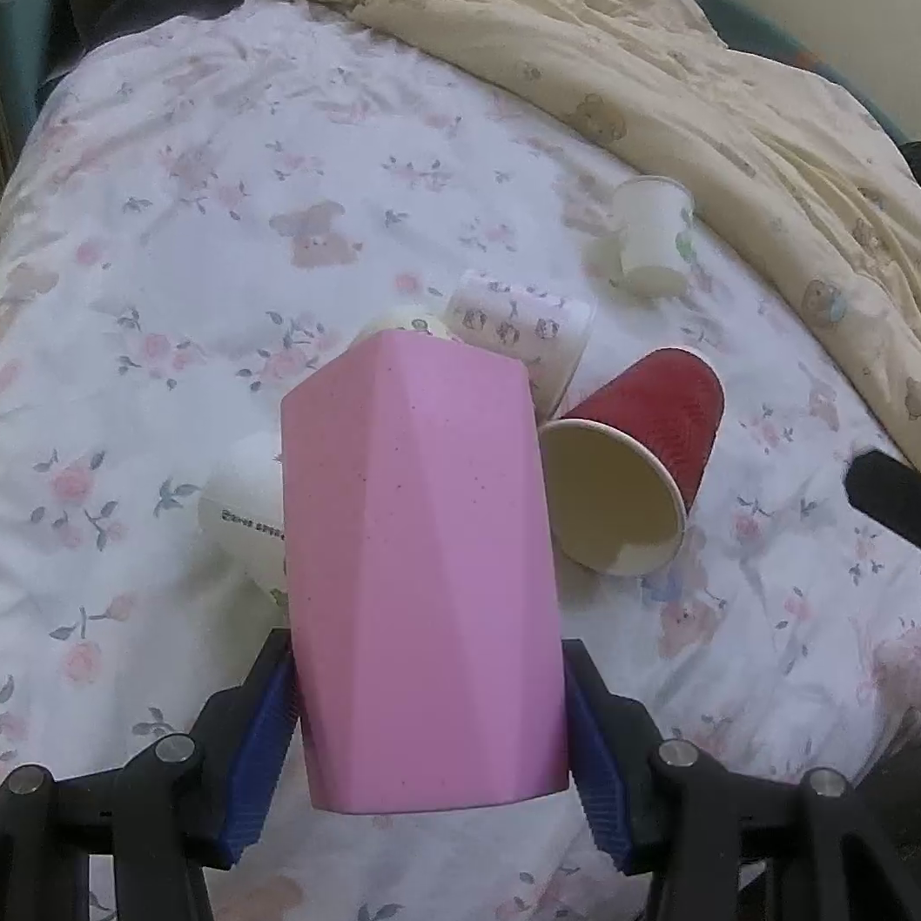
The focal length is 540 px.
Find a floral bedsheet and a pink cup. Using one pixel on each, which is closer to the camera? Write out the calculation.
Floral bedsheet: pixel (240, 186), depth ~ 31.0 cm
Pink cup: pixel (420, 552), depth ~ 9.6 cm
Compare the depths: 9.6 < 31.0
Closer: pink cup
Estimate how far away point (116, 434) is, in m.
0.228
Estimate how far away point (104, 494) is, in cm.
21.8
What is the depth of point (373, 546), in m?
0.096
